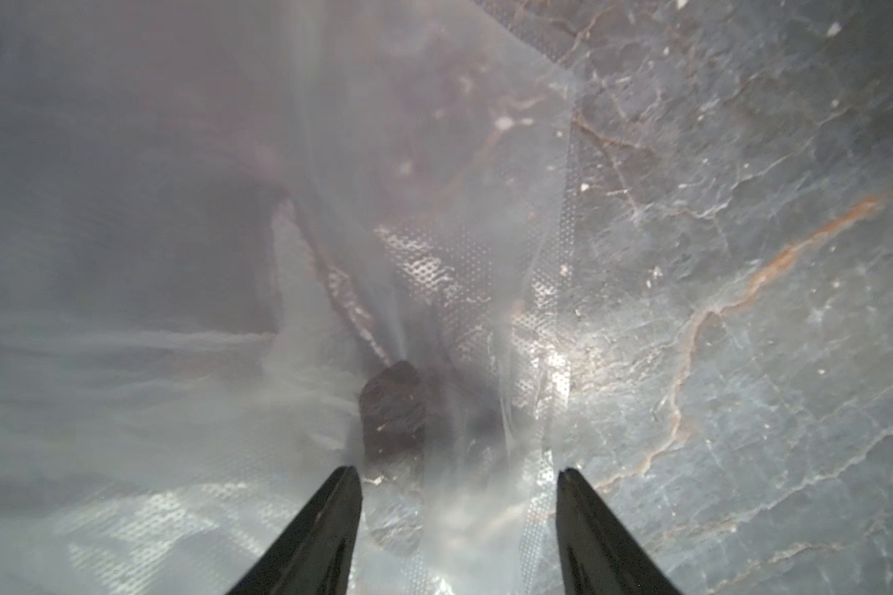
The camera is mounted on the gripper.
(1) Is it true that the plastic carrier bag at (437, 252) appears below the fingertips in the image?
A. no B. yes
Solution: A. no
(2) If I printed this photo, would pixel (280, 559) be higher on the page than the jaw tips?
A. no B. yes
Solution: A. no
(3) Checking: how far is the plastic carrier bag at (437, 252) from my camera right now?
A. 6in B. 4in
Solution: B. 4in
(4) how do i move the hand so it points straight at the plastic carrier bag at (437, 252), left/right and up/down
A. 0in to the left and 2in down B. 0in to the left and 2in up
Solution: B. 0in to the left and 2in up
